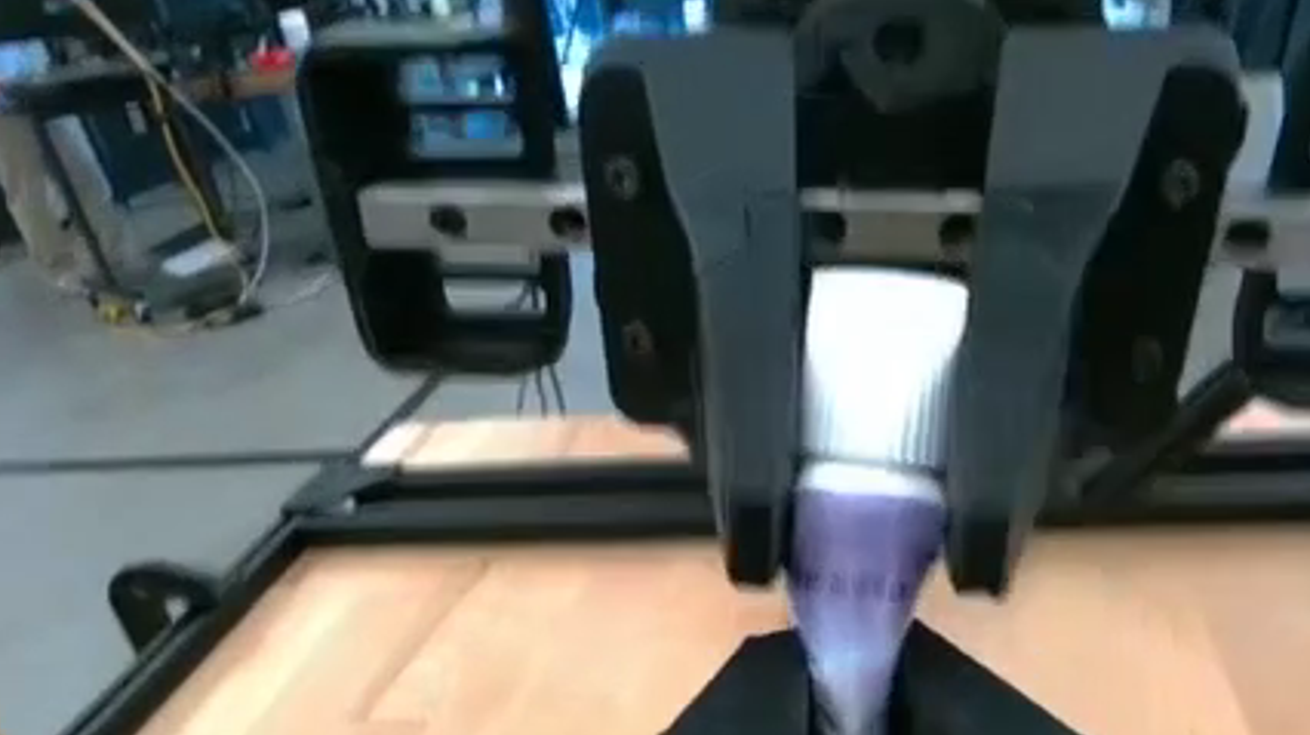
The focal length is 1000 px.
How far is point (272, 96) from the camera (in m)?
4.58
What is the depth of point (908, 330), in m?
0.10
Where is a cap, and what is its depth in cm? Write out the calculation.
Pixel: (884, 315)
Opposite edges: (808, 358), (949, 373)
Apparent size = √((949 - 808)² + (373 - 358)²) = 142 px
Physical size ≈ 1.4 cm
Distance = focal length · physical size / apparent size = 1000 · 1.4 / 142 = 9.9 cm
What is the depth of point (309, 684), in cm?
52.7
